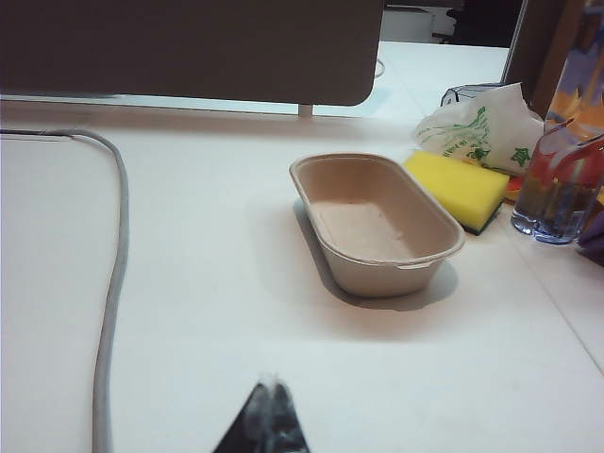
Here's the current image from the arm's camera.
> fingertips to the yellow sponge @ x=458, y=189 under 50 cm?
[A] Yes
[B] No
[A] Yes
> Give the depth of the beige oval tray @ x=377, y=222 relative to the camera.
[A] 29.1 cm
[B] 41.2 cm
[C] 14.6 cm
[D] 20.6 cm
[B] 41.2 cm
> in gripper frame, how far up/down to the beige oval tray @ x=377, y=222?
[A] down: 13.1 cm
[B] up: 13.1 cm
[A] down: 13.1 cm
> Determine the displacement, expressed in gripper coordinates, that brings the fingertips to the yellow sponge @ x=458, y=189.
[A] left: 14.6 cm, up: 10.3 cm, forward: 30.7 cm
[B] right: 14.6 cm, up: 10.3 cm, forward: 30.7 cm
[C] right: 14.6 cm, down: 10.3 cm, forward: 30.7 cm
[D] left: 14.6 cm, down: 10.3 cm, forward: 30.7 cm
[C] right: 14.6 cm, down: 10.3 cm, forward: 30.7 cm
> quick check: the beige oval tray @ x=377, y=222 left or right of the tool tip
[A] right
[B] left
[A] right
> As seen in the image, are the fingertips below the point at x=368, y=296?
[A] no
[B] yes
[B] yes
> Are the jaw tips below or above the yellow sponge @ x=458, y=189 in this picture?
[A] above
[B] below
[B] below
